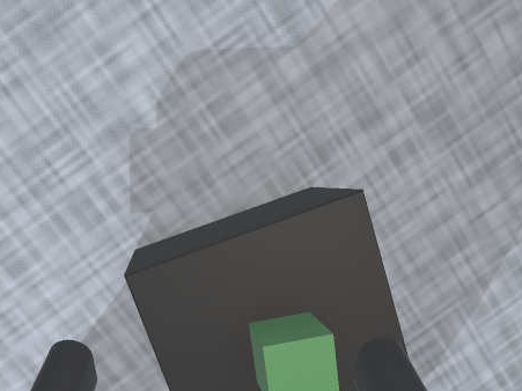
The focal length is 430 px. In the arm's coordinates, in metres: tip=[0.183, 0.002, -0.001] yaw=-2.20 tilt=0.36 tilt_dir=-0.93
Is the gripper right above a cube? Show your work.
Cube: pixel (294, 361)
Going straight down, the gripper lands at: (206, 308)
Error right in the image ≈ 0.031 m
Error up in the image ≈ -0.013 m
Image right, in the arm's axes = (cos(yaw), sin(yaw)) = (cos(-2.20), sin(-2.20)) = (-0.589, -0.808)
Image up, in the arm's axes = (-sin(yaw), cos(yaw)) = (0.808, -0.589)
Move = error right × image right + error up × image up = 0.031 × (-0.589, -0.808) + (-0.013) × (0.808, -0.589) = (-0.029, -0.017) m
Goal = tip + move = (0.183, 0.002) + (-0.029, -0.017) = (0.154, -0.015) m
Distance to move = √((-0.029)² + (-0.017)²) = 0.034 m
Lined up (within 0.02 m)? 0.034 ≥ 0.02, so no
